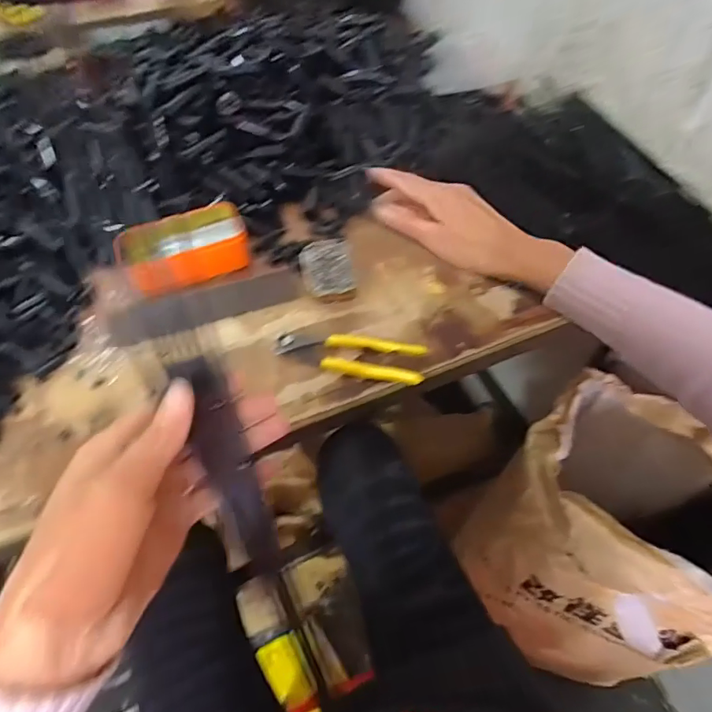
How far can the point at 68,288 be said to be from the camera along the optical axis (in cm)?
57.7

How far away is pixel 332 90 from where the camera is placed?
720 millimetres

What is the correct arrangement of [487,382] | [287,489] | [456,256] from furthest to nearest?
[487,382] → [287,489] → [456,256]

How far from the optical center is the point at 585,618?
68.5 centimetres

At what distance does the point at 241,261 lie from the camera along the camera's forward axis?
0.589 meters

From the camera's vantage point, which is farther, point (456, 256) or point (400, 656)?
point (400, 656)

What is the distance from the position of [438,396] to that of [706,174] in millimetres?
829

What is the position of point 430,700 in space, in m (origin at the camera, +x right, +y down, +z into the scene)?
(0.087, 0.402, 0.565)

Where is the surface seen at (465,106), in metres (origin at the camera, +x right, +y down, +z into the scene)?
(0.180, -0.408, 0.793)

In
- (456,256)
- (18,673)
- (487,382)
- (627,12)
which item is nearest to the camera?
(18,673)

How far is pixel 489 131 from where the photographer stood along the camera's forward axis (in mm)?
719

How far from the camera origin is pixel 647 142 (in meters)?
0.604

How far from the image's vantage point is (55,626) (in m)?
0.191

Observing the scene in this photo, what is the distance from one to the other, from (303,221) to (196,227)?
14.0cm

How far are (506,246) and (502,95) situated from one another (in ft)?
1.635

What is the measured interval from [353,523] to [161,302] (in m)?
0.328

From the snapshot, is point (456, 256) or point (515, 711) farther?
point (515, 711)

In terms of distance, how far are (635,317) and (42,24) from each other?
1.181 meters

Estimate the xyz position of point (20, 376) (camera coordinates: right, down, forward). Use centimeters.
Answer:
(-35.3, 2.2, 51.0)

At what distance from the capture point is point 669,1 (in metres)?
0.522

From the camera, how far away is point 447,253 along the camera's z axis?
41.2 cm

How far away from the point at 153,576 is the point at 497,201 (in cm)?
57.9

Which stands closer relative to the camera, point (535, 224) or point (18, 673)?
point (18, 673)
